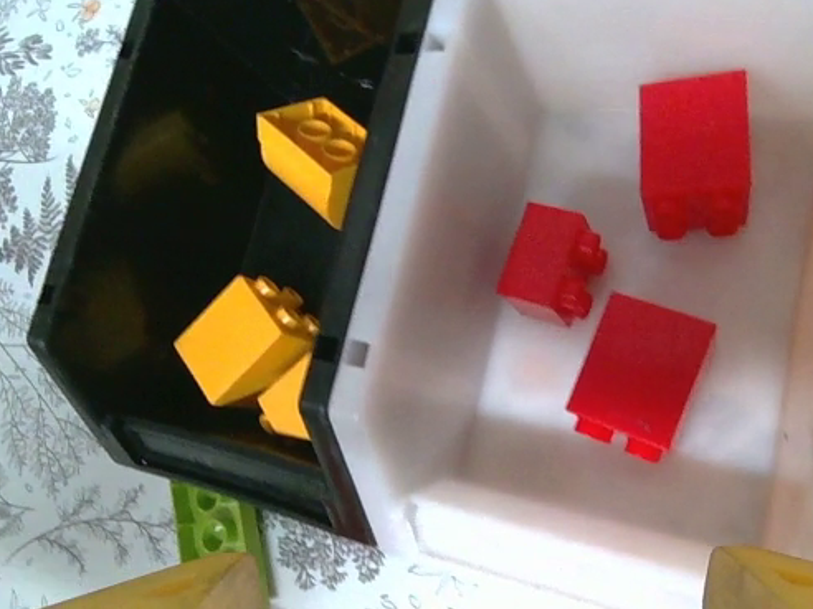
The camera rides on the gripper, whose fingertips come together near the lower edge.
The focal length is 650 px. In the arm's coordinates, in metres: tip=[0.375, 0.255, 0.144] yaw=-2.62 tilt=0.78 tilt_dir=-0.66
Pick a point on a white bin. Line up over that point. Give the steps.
White bin: at (603, 5)
Going straight down, the gripper lands at: (594, 547)
Gap right in the image ≈ 0.017 m
Gap up in the image ≈ 0.147 m
Image right, in the arm's axes = (cos(yaw), sin(yaw)) = (cos(-2.62), sin(-2.62)) = (-0.867, -0.498)
Image up, in the arm's axes = (-sin(yaw), cos(yaw)) = (0.498, -0.867)
Move = gap right × image right + gap up × image up = 0.017 × (-0.867, -0.498) + 0.147 × (0.498, -0.867) = (0.058, -0.136) m
Goal = tip + move = (0.375, 0.255) + (0.058, -0.136) = (0.433, 0.119) m
Length of the move = √(0.058² + (-0.136)²) = 0.148 m
Lined up already (within 0.02 m)? 0.148 ≥ 0.02, so no
